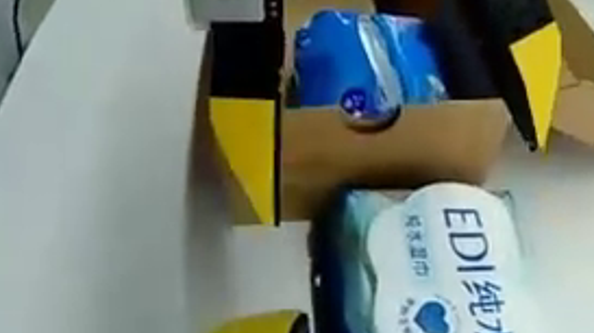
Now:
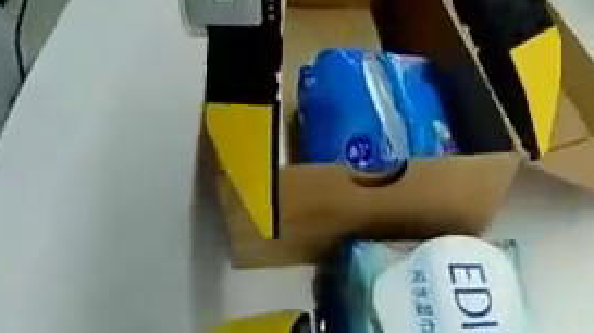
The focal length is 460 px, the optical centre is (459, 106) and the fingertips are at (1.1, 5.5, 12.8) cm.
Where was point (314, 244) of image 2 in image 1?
[310, 196]
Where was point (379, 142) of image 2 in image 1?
[373, 93]
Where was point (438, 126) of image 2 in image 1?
[433, 80]
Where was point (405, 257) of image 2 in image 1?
[400, 202]
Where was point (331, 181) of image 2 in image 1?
[326, 127]
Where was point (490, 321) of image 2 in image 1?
[486, 264]
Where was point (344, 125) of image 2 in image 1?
[340, 79]
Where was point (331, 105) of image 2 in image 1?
[327, 62]
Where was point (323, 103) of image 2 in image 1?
[318, 60]
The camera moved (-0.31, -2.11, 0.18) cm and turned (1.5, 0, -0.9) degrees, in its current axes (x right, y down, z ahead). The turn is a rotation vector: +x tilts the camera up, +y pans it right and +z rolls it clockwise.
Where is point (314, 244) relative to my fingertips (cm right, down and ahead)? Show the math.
In image 1: (310, 196)
Lens distortion: too large to triangulate
Depth by eye ≈ 23.7 cm
Right of the camera ≈ -8.0 cm
Down from the camera ≈ 7.6 cm
Offset = (right, down, depth) − fingertips = (-8.0, 7.6, 23.7) − (1.1, 5.5, 12.8) = (-9.1, 2.1, 10.9) cm
Would closing now pinch that exact spot? no
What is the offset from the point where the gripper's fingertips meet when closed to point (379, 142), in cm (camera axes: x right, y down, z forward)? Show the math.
In image 1: (373, 93)
Lens distortion: small
Corrected for the turn = (373, 93) rotated by (-1.5, 0, 0.9) degrees = (373, 104)
Disparity in y = 104 − 142 = -38 px
Pixels from centre = 104 − 106 = -2 px
Depth = (focal length × move down − pixels from centre × move ahead) / disparity = (460 × (-2.11) − (-2) × 0.18) / (-38) = (-970.6 − (-0.36)) / (-38) = -970.24 / (-38) = 25.5 cm
Right of the camera = (x − centre x) × depth / focal length = (379 − 459) × 25.5 / 460 = -4.4 cm
Down from the camera = (y − centre y) × depth / focal length = (142 − 106) × 25.5 / 460 = 2.0 cm
Offset = (right, down, depth) − fingertips = (-4.4, 2.0, 25.5) − (1.1, 5.5, 12.8) = (-5.5, -3.5, 12.7) cm
Would closing now pinch that exact spot? no
